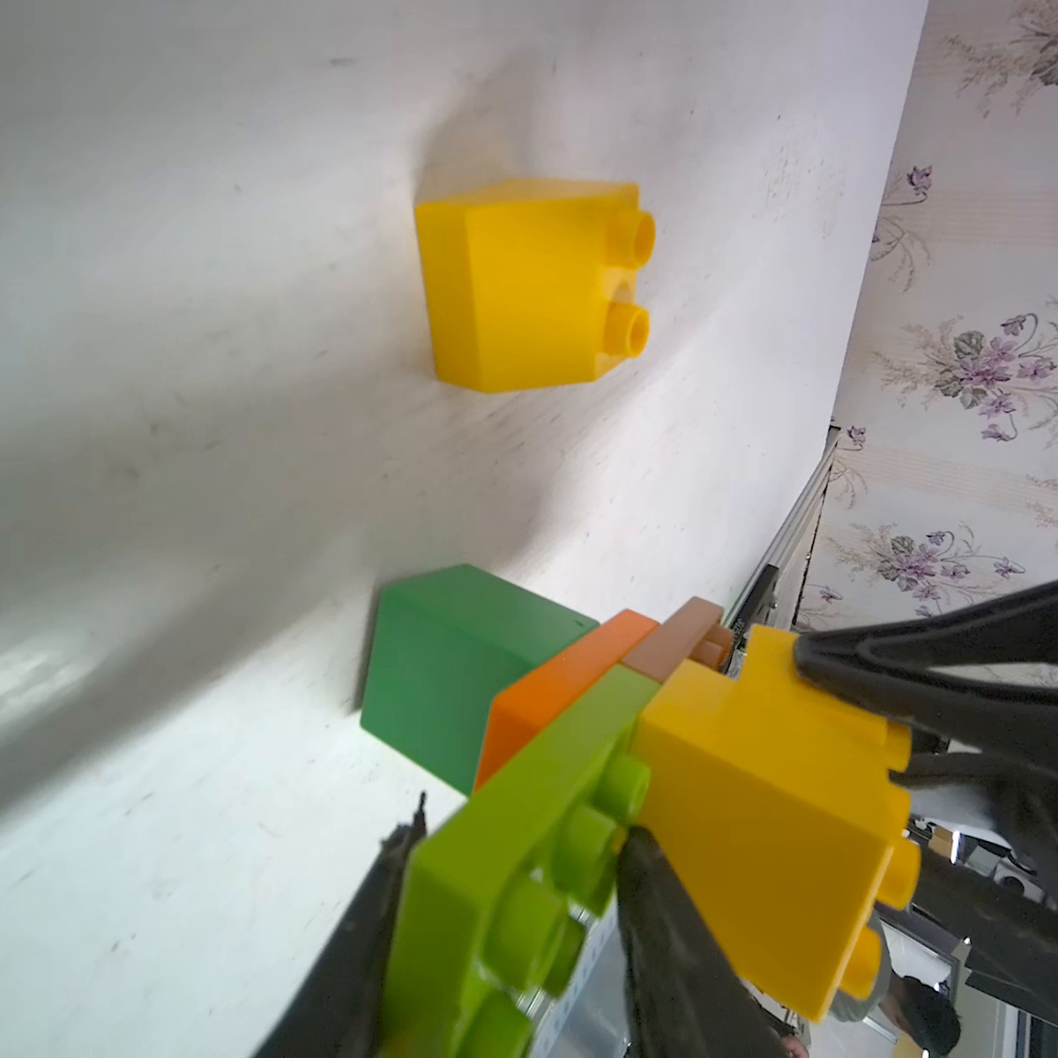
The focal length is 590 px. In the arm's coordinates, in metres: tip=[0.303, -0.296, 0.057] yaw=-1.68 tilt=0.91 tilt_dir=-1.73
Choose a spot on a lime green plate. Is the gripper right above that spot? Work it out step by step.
Lime green plate: pixel (509, 879)
Where the gripper would land: (323, 701)
Gap right in the image ~ -0.016 m (measured in the arm's xy plane; from this camera angle, the point appears right of the landing spot)
Gap up in the image ~ 0.025 m (measured in the arm's xy plane; from this camera angle, the point appears below the landing spot)
Image right, in the arm's axes = (cos(yaw), sin(yaw)) = (cos(-1.68), sin(-1.68)) = (-0.109, -0.994)
Image up, in the arm's axes = (-sin(yaw), cos(yaw)) = (0.994, -0.109)
Move = gap right * image right + gap up * image up = -0.016 * (-0.109, -0.994) + 0.025 * (0.994, -0.109) = (0.027, 0.013) m
Goal = tip + move = (0.303, -0.296) + (0.027, 0.013) = (0.330, -0.283) m
Length of the move = sqrt(0.027**2 + 0.013**2) = 0.030 m
Lined up (within 0.02 m)? 0.030 >= 0.02, so no
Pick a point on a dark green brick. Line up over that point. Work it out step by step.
Dark green brick: pixel (463, 667)
Where the gripper would land: (323, 701)
Gap right in the image ~ 0.021 m
Gap up in the image ~ 0.005 m
Image right, in the arm's axes = (cos(yaw), sin(yaw)) = (cos(-1.68), sin(-1.68)) = (-0.109, -0.994)
Image up, in the arm's axes = (-sin(yaw), cos(yaw)) = (0.994, -0.109)
Move = gap right * image right + gap up * image up = 0.021 * (-0.109, -0.994) + 0.005 * (0.994, -0.109) = (0.003, -0.021) m
Goal = tip + move = (0.303, -0.296) + (0.003, -0.021) = (0.306, -0.317) m
Length of the move = sqrt(0.003**2 + (-0.021)**2) = 0.021 m
Lined up already (within 0.02 m)? 0.021 >= 0.02, so no
